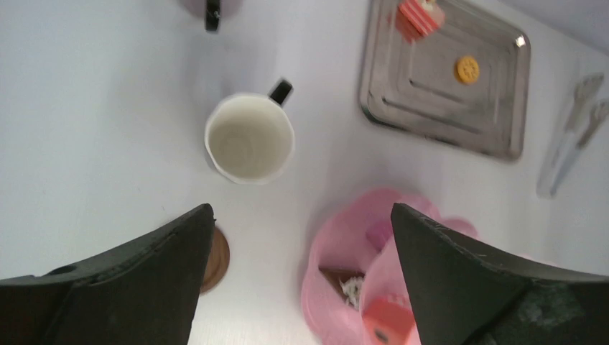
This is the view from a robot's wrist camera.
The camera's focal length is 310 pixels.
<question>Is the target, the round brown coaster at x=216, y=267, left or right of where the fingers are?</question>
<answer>Left, that's it.</answer>
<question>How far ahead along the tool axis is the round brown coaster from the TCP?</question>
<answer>Roughly 6.8 centimetres.</answer>
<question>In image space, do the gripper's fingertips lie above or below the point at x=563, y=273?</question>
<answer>In the picture, the gripper's fingertips are above the point at x=563, y=273.</answer>
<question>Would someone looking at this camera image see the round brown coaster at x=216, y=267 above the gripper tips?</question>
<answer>No.</answer>
